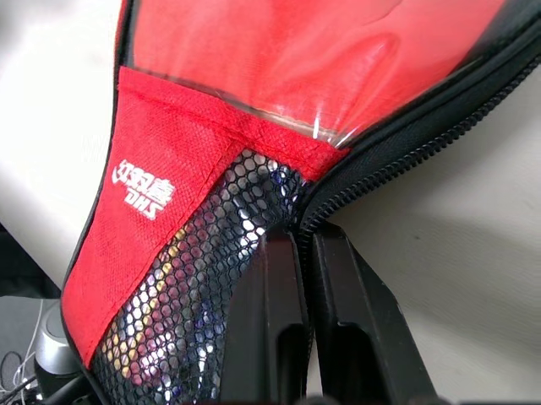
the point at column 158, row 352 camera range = 11.5 centimeters
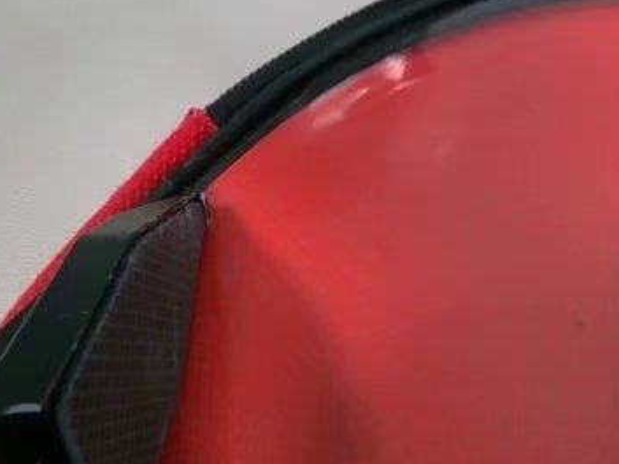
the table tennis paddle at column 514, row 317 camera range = 9.7 centimeters
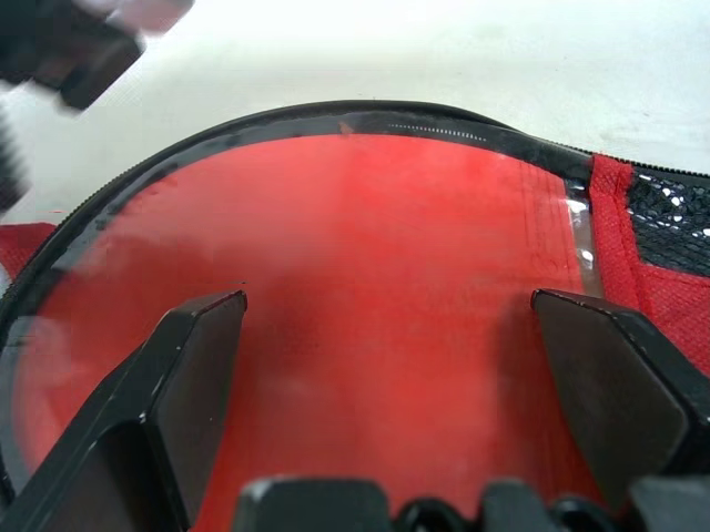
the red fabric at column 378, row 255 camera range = 11.9 centimeters
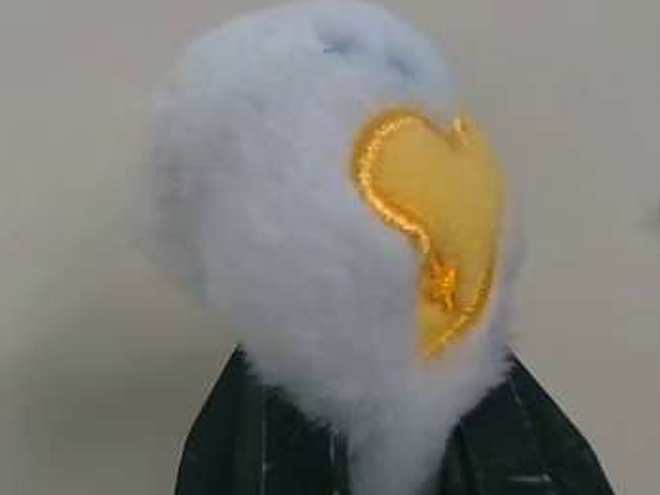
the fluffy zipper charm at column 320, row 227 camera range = 6.5 centimeters
